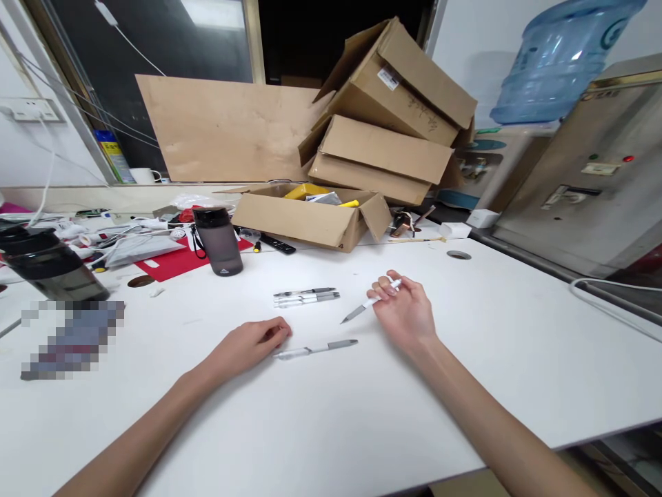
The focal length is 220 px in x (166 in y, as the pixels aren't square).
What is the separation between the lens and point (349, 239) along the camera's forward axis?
2.136ft

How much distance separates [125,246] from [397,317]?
722mm

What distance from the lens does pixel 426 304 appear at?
32.0 centimetres

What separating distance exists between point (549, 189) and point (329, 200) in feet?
2.087

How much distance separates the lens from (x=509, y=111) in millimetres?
866

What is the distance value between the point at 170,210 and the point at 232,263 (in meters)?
0.588

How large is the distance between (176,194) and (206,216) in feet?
2.456

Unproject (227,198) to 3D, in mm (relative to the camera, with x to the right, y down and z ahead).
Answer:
(-512, -327, 1030)

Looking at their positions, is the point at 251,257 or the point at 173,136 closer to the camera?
the point at 251,257

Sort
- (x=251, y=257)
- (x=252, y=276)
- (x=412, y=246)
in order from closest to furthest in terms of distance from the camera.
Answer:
1. (x=252, y=276)
2. (x=251, y=257)
3. (x=412, y=246)

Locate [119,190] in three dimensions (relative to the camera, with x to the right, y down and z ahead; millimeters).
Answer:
(-990, -356, 938)

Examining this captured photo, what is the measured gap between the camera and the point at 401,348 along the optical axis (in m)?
0.318

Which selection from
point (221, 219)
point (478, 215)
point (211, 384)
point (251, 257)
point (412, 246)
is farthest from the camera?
point (478, 215)

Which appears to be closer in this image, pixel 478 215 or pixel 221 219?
pixel 221 219

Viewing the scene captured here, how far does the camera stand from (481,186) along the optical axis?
0.986 metres

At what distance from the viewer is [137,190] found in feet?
3.099

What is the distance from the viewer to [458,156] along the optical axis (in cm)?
109.6

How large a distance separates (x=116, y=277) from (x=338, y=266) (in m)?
0.577

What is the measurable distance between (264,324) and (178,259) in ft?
1.471

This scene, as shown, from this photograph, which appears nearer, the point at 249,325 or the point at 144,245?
the point at 249,325

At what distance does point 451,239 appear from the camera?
2.668 feet

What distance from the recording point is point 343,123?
28.66 inches

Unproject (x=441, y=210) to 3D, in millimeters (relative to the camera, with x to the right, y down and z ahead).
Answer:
(546, -247, 1113)
